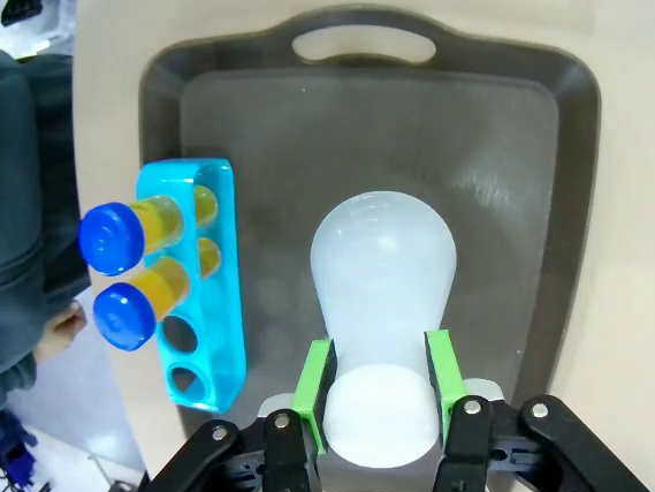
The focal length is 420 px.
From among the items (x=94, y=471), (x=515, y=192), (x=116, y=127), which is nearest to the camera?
(x=515, y=192)

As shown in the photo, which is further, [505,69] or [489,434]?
[505,69]

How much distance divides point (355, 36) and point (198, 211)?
14.0 cm

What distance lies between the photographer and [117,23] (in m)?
0.26

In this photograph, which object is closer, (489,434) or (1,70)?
(489,434)

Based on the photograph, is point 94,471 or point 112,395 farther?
point 94,471

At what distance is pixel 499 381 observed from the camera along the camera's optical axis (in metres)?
0.29

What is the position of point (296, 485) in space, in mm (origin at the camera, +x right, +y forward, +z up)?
(-7, 83, -54)

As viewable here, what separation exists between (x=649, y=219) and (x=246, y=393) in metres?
0.34

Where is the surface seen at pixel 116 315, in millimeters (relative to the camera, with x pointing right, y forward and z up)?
(-103, 186, -34)

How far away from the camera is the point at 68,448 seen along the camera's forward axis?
1886 millimetres

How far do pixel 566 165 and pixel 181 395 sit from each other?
301 mm

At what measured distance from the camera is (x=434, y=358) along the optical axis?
5.07 inches

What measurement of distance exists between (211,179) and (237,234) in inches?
2.08

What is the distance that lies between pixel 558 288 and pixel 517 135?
103 mm

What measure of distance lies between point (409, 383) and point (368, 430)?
1.9cm

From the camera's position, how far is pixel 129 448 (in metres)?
1.76

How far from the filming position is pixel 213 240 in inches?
10.08

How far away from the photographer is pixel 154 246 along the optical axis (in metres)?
0.20

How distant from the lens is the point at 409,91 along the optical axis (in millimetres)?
240

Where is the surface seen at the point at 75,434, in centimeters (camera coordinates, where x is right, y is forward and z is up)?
(-138.7, 183.2, -102.4)

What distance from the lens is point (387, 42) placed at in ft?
0.76

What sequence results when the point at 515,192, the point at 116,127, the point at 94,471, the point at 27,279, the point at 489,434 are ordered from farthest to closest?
the point at 94,471 → the point at 27,279 → the point at 116,127 → the point at 515,192 → the point at 489,434
